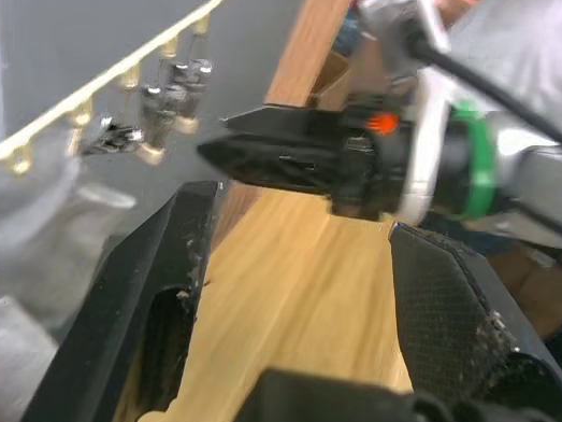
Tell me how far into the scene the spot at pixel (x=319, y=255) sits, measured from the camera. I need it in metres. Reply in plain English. About 0.503 m.
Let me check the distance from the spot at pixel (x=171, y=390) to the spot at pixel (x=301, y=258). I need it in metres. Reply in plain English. About 0.428 m apart.
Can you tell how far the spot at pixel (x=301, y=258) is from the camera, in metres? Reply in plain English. 0.496 m or so.
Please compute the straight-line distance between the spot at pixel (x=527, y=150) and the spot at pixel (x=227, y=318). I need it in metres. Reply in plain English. ~0.317 m
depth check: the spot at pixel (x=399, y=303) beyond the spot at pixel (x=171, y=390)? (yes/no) Yes.
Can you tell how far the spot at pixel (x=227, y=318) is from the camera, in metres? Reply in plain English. It's about 0.426 m away.
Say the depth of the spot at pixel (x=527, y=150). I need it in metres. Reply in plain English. The spot at pixel (x=527, y=150) sits about 0.192 m away.
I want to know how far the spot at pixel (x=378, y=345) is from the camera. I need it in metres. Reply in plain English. 0.429 m or so.
